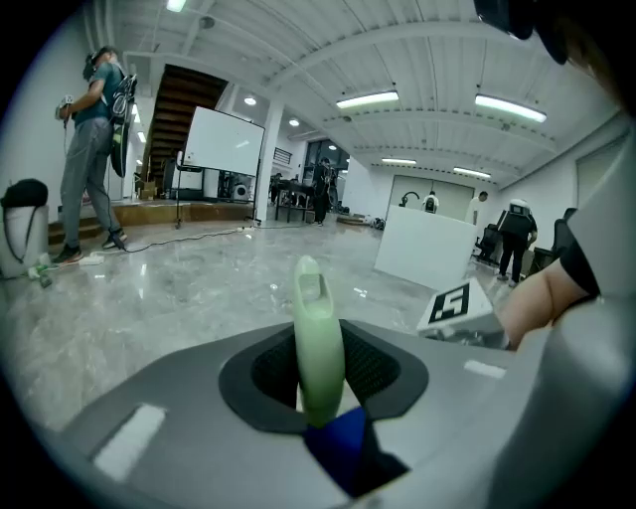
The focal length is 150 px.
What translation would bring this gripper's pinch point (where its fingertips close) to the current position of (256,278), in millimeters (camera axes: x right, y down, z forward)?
(-377, 116, 706)

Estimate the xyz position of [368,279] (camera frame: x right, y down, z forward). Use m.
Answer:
(0.346, 0.221, 1.047)

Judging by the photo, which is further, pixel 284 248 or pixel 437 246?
pixel 284 248

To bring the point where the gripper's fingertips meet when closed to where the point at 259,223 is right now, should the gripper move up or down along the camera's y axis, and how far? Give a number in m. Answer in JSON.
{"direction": "up", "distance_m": 0.506}

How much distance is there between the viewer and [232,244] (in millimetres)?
1306

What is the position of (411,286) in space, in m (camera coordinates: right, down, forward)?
(0.699, 0.286, 1.025)

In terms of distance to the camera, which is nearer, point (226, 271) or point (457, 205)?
point (226, 271)

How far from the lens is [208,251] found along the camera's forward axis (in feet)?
3.432

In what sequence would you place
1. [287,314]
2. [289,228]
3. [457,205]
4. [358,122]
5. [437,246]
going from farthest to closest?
[457,205]
[358,122]
[289,228]
[437,246]
[287,314]

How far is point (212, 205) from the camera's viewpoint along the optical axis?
2177 millimetres

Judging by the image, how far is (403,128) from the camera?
9.848 ft

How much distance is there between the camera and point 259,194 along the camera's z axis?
279.6cm

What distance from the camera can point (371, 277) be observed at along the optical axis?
1.087m

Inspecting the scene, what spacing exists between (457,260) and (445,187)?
21.047ft

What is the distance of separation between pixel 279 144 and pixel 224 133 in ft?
26.458

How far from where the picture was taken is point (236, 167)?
6.697 ft

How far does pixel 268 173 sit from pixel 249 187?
0.819 metres

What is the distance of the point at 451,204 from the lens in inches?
193.04

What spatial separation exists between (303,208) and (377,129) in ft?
10.233

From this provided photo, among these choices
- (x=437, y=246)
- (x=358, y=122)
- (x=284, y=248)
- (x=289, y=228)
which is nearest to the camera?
(x=437, y=246)

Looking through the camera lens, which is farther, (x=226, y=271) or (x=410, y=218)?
(x=410, y=218)

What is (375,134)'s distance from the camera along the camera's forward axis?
12.203ft

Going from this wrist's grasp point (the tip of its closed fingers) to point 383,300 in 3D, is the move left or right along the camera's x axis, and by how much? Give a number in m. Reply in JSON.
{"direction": "right", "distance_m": 0.352}

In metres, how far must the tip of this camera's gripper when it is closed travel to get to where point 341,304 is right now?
0.652

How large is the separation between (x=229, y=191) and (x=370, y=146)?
192.32 inches

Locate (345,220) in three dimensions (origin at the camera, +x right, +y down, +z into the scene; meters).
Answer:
(0.967, -1.155, 5.742)

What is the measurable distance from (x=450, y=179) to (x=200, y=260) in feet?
25.921
